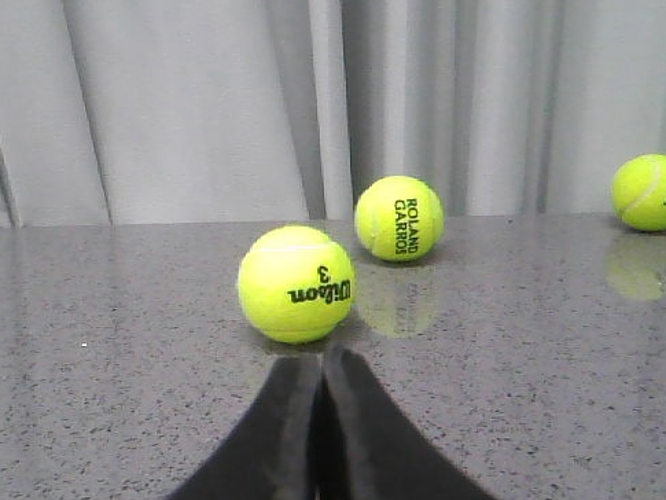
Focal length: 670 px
How far off is the Wilson tennis ball seen at column 294, row 283 from whoever took this picture?
(A) 24 centimetres
(B) 55 centimetres
(C) 36 centimetres
(D) 82 centimetres
C
If I'm looking through this camera, how far away is the surface at column 335, row 151?
(A) 35 centimetres
(B) 64 centimetres
B
depth from camera for the surface at column 418, row 212
(A) 51 centimetres
(B) 73 centimetres
A
Range to the surface at column 385, row 155?
(A) 133 centimetres
(B) 546 centimetres
(C) 66 centimetres
(D) 270 centimetres
C
Distance of the surface at column 73, row 357 from the lens?
(A) 21 centimetres
(B) 39 centimetres
B
Based on this photo, what's the distance between the Wilson tennis ball seen at column 294, row 283 and the surface at column 376, row 30?
(A) 66 centimetres
(B) 34 centimetres
B
What depth would a depth sensor at the camera report for the surface at column 519, row 48?
(A) 61 centimetres
(B) 128 centimetres
A
Could you estimate how far the surface at column 647, row 192 is from the camera?
(A) 56 centimetres
(B) 477 centimetres
(C) 234 centimetres
(D) 115 centimetres
A
